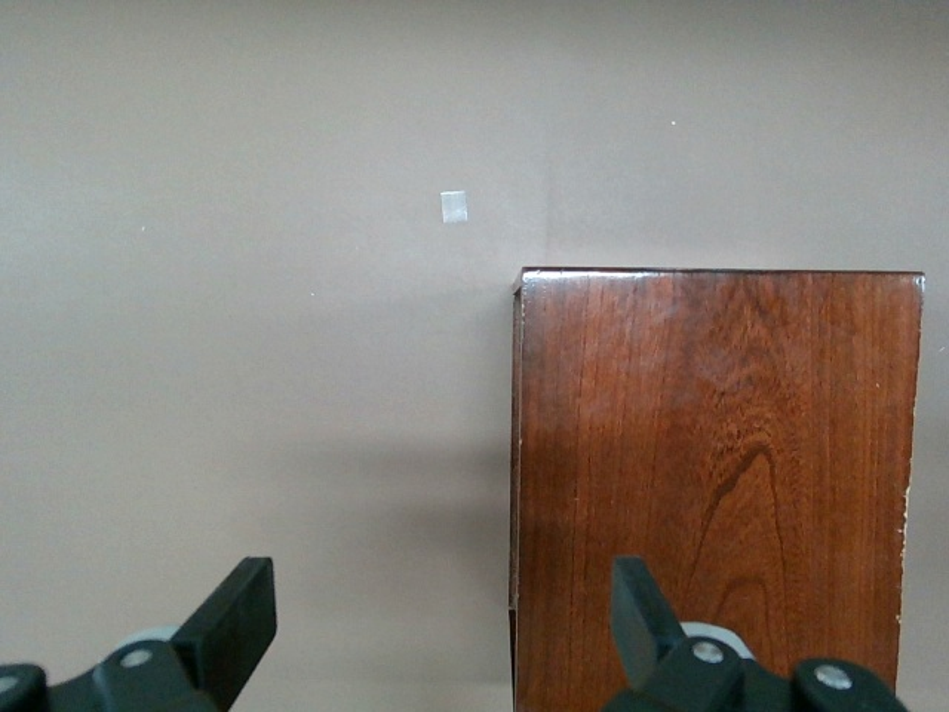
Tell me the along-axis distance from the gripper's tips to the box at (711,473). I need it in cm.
20.6cm.

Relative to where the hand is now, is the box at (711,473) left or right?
Right.

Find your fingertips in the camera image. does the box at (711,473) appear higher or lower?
Higher.

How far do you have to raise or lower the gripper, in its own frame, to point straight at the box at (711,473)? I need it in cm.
Down: 2.8cm.

